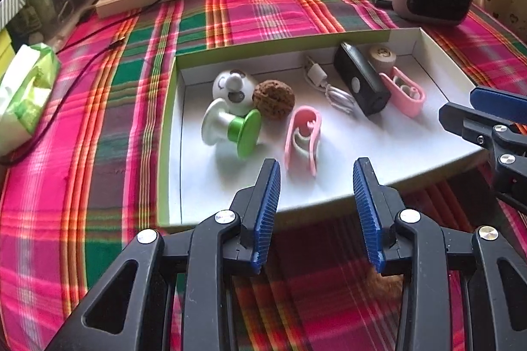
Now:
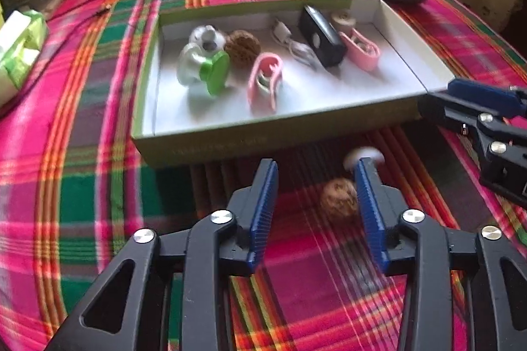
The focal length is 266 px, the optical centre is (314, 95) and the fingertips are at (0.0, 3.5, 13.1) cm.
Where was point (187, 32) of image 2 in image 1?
[210, 77]
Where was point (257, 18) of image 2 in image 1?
[288, 57]
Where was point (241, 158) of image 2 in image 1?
[280, 233]
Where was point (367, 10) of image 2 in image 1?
[406, 41]
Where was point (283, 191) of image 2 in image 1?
[327, 266]
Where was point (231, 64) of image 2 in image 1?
[262, 120]
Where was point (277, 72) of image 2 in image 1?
[316, 129]
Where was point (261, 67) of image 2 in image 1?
[297, 123]
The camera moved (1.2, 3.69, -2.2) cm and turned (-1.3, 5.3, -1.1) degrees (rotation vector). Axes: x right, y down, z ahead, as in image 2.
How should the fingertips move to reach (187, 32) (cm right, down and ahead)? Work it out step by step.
In image 1: (210, 77)
Lens distortion: too large to triangulate
Estimated depth ≈ 23.1 cm
Right of the camera ≈ -12.2 cm
Down from the camera ≈ -6.2 cm
From the fingertips = (right, down, depth) − fingertips = (-12.2, -6.2, 23.1) − (0.0, 3.5, 13.1) = (-12.2, -9.7, 10.0) cm
Would closing now pinch that exact spot? no
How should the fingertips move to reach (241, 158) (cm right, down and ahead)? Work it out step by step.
In image 1: (280, 233)
Lens distortion: too large to triangulate
Estimated depth ≈ 16.6 cm
Right of the camera ≈ -4.7 cm
Down from the camera ≈ 4.1 cm
From the fingertips = (right, down, depth) − fingertips = (-4.7, 4.1, 16.6) − (0.0, 3.5, 13.1) = (-4.7, 0.6, 3.5) cm
Would closing now pinch that exact spot? no
